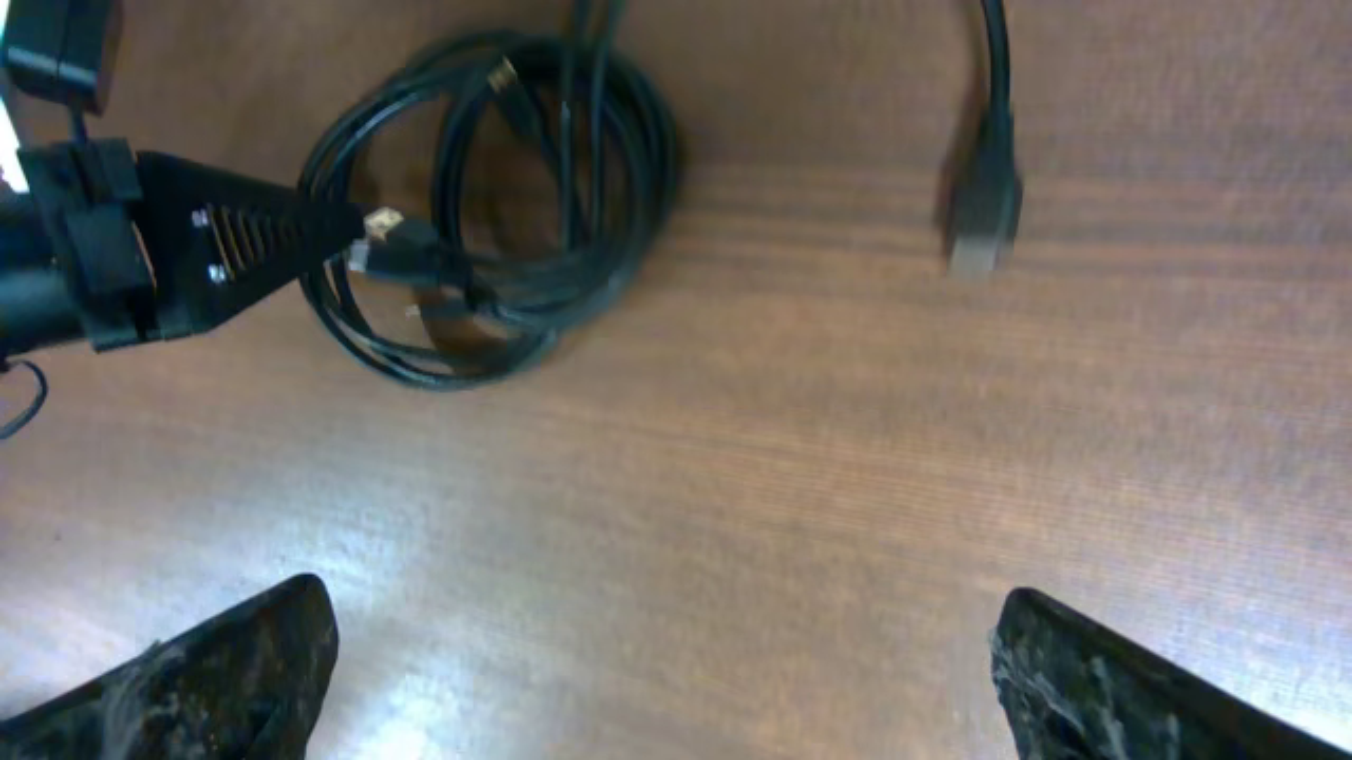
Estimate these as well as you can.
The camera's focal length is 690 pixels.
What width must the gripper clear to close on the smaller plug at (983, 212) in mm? 21 millimetres
